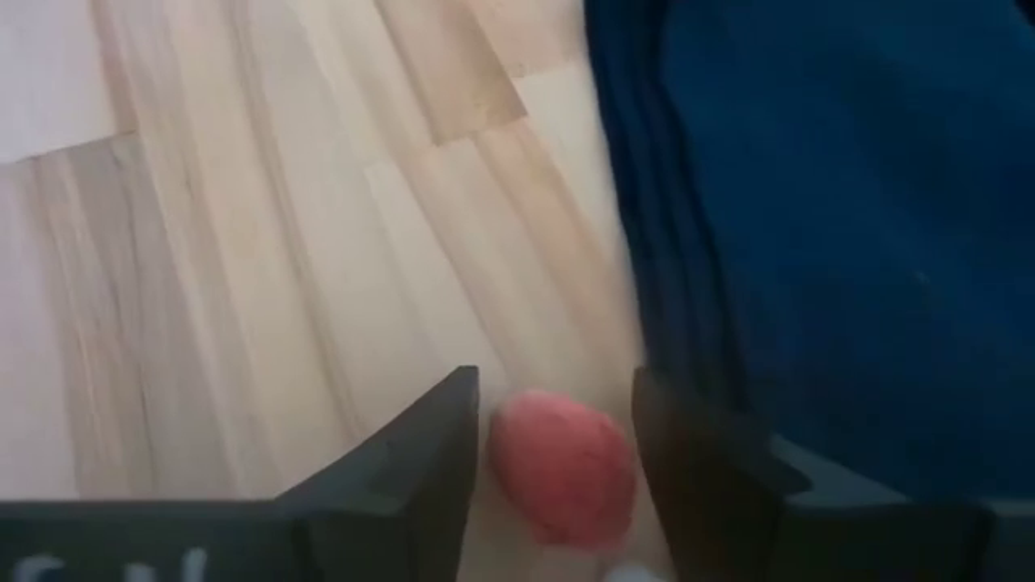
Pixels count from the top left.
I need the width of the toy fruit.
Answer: 2.6 cm
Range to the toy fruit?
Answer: 8.8 cm
